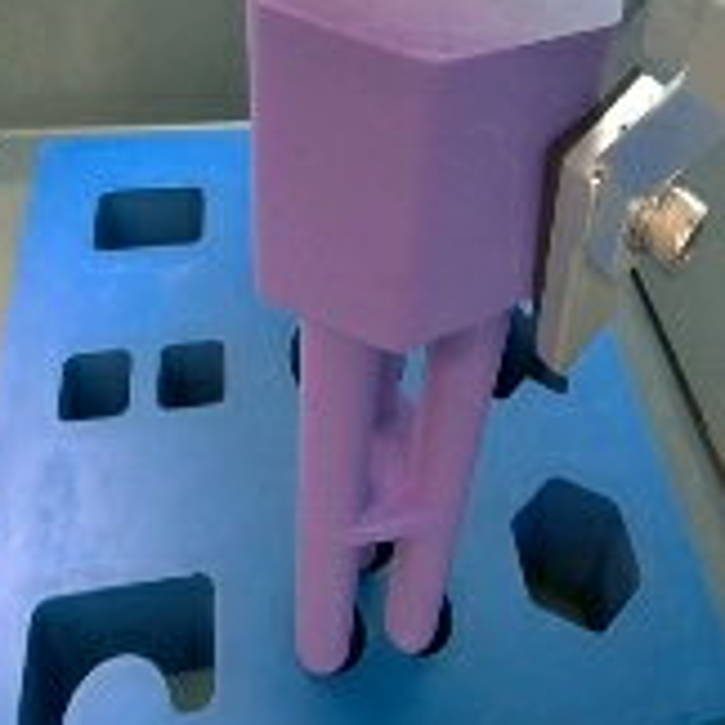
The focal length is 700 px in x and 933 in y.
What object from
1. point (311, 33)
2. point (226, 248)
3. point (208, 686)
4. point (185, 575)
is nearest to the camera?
point (311, 33)

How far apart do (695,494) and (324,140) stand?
0.254 metres

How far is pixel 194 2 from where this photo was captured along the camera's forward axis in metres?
0.385

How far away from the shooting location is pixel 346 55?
0.099 meters

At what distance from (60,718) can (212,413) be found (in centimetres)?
8.3

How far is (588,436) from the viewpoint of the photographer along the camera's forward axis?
24.9 cm

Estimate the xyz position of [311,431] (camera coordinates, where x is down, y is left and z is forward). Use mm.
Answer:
(11, 11, 153)

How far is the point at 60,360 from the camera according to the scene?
0.256 meters

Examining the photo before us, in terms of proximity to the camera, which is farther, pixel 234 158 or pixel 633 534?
pixel 234 158

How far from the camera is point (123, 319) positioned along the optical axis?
0.877 feet

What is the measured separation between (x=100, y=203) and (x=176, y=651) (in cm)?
14.6

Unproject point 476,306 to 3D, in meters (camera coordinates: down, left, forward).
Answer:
(-0.008, -0.021, 0.124)

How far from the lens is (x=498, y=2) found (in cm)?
10.6

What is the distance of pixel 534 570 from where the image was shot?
0.881 feet

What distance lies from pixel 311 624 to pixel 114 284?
0.141 metres

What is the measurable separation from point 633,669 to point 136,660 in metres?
0.145

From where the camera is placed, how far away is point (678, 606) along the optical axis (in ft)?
0.708

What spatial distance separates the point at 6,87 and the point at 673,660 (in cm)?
38.8

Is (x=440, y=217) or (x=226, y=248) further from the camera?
(x=226, y=248)

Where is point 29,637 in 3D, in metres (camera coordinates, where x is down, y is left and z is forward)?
(0.058, 0.093, 0.205)

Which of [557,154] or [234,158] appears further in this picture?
[234,158]

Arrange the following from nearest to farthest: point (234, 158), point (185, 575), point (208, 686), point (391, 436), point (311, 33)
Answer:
point (311, 33) < point (391, 436) < point (185, 575) < point (208, 686) < point (234, 158)

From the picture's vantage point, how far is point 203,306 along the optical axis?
27.3cm
